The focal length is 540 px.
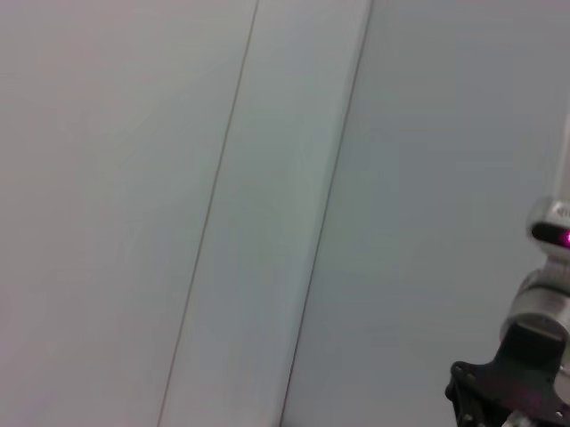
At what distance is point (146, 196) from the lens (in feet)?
1.967

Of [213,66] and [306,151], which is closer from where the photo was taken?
[213,66]

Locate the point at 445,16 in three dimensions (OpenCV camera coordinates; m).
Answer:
(0.293, -0.351, 0.963)

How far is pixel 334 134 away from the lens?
3.323 feet

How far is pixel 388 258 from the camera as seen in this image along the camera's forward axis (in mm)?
976

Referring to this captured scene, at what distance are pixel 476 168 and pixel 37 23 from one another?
71.6 centimetres

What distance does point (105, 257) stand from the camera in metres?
0.561

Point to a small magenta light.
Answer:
(568,237)

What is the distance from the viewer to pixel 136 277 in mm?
608

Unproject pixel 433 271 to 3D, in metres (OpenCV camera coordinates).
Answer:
(0.267, 0.097, 0.943)

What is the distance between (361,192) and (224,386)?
42.3 centimetres

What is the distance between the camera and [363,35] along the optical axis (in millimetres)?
1024

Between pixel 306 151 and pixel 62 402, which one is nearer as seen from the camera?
pixel 62 402

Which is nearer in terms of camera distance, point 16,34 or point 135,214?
point 16,34

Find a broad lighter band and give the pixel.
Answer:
(267, 221)

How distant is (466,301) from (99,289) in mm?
617

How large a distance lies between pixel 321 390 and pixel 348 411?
60 millimetres

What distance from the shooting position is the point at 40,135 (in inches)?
18.45

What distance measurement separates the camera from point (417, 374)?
3.083 feet
